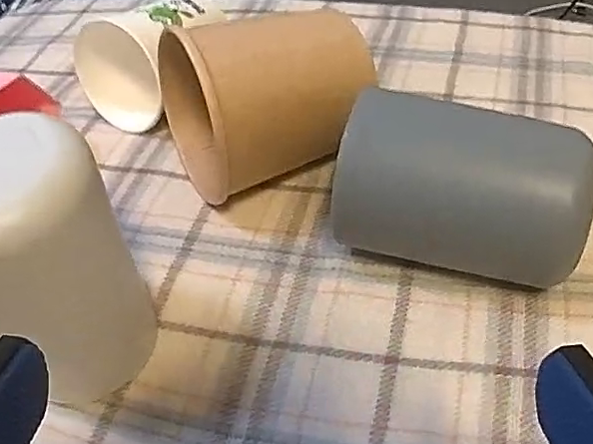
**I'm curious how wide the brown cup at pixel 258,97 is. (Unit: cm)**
7.4cm

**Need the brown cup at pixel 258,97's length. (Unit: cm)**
11.1cm

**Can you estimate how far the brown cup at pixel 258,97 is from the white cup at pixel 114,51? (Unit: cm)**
12.0cm

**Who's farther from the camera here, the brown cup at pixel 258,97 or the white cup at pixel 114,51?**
the white cup

